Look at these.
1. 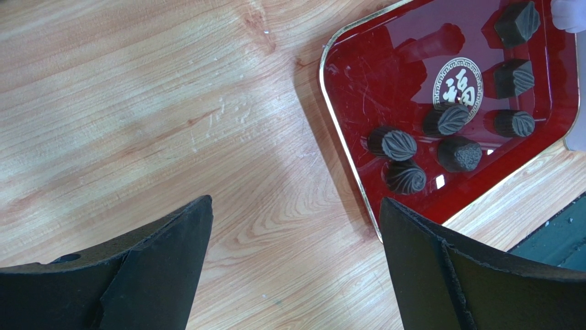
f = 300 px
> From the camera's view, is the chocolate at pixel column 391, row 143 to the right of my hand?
yes
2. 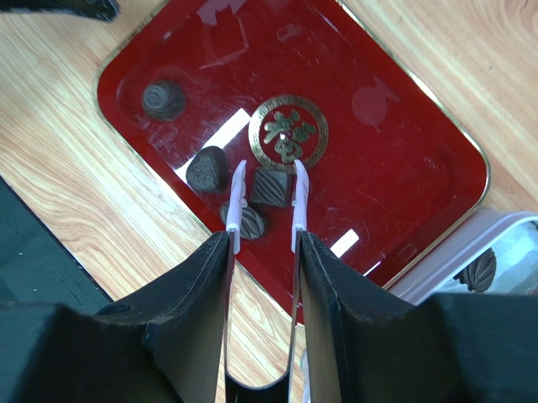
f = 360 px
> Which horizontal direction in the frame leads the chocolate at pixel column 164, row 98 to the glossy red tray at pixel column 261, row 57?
right
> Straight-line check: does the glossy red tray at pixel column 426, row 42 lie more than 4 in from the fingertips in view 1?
yes
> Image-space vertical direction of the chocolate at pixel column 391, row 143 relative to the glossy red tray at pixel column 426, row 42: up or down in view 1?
down
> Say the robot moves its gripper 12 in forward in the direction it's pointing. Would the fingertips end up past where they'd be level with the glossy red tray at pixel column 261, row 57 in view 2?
yes
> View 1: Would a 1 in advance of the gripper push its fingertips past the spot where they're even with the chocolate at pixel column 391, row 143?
no
